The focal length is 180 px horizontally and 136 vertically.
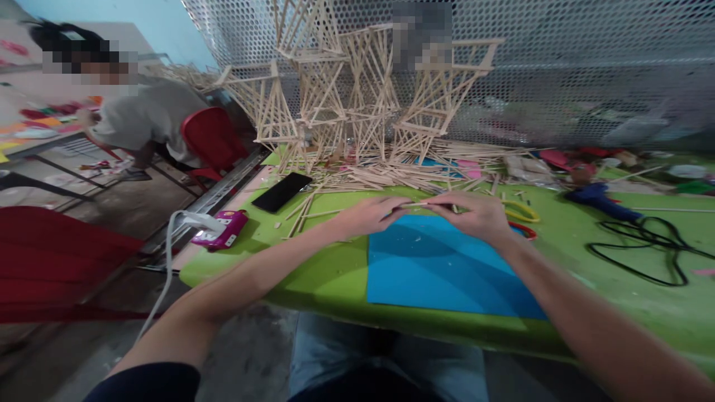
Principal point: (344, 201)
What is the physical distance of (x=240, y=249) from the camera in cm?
34.3

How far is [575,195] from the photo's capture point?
0.407 metres

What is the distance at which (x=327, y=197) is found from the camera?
44.3 cm

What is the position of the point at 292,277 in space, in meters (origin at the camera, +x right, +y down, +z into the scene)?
(-0.088, 0.171, 0.296)

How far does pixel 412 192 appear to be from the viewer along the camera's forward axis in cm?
43.9

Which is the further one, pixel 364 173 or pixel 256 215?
pixel 364 173

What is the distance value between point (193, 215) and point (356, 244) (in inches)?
11.46

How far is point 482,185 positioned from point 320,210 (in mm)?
420

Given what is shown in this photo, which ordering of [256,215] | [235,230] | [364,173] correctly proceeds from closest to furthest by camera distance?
[235,230]
[256,215]
[364,173]

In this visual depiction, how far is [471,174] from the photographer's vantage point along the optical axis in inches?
18.93

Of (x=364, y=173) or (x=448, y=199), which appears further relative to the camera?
(x=364, y=173)

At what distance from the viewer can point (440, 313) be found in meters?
0.255

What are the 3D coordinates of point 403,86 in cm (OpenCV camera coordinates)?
(15.4, -39.9, 46.1)

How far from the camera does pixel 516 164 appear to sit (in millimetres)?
492

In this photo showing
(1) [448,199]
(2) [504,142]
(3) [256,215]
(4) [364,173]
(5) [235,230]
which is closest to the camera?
(1) [448,199]

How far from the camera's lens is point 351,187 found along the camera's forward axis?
46.0cm

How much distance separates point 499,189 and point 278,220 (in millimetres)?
546

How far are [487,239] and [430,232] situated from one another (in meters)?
0.110

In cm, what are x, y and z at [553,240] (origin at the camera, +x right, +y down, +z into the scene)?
(39.6, 9.9, 33.5)

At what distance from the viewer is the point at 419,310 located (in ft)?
0.856

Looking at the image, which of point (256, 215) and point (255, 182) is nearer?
point (256, 215)

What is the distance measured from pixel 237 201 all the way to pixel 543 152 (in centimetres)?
89.5

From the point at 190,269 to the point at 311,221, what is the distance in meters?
0.238
